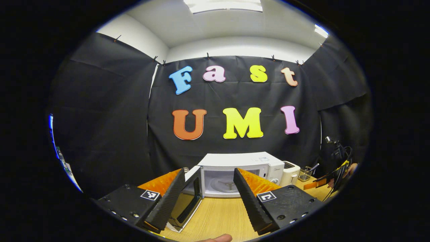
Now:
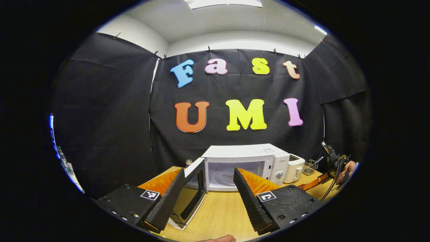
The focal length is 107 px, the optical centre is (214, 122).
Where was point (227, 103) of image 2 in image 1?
[224, 111]
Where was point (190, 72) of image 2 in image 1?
[189, 79]
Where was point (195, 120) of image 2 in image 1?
[192, 127]
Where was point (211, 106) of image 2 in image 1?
[208, 114]
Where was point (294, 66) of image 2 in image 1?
[292, 73]
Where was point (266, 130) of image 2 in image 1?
[263, 138]
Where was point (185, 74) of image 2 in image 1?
[183, 81]
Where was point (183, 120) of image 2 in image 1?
[180, 127]
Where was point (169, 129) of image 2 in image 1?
[166, 136]
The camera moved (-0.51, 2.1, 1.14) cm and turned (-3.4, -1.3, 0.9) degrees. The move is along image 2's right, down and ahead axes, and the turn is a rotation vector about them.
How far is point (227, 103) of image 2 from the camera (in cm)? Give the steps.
In image 1: (224, 111)
Lens distortion: small
With the camera's turn undone = (224, 111) rotated by (3.4, 1.3, -0.9) degrees = (226, 104)
Shift in x = 226 - 227 = -1 px, too small to triangulate
Estimated depth ≈ 88.0 cm
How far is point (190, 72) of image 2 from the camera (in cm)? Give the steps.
In image 1: (189, 79)
Lens distortion: too large to triangulate
Estimated depth ≈ 92.4 cm
